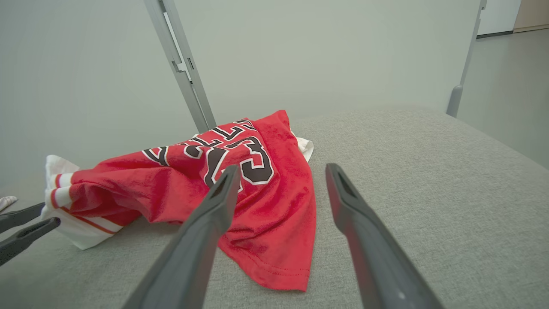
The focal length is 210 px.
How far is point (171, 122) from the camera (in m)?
0.766
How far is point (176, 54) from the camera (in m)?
0.655
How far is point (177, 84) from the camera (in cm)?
70.2
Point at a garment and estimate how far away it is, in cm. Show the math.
Position in the image: (151, 183)
Edges: (46, 179), (315, 203)
Size in pixels = √((315 − 46)² + (203 − 179)²) = 270 px
Real size ≈ 26.0 cm
Depth = focal length × real size / size in pixels = 210 × 26.0 / 270 = 20.2 cm
